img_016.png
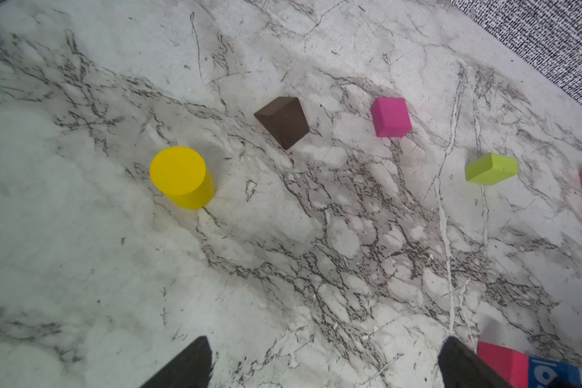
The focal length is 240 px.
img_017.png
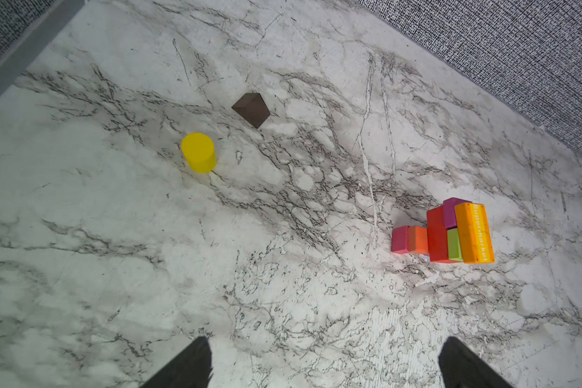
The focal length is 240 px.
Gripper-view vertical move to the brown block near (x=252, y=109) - up
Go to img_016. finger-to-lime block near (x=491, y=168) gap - 0.213m
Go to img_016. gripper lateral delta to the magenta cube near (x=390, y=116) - right by 0.062m
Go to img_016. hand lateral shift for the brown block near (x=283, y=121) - left by 0.031m
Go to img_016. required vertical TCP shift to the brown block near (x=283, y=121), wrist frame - up by 0.067m
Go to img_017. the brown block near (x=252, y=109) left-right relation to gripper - left
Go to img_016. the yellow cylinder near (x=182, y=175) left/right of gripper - left
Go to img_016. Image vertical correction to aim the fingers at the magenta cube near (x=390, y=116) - up
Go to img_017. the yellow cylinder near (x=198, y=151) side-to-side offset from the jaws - left by 0.125m
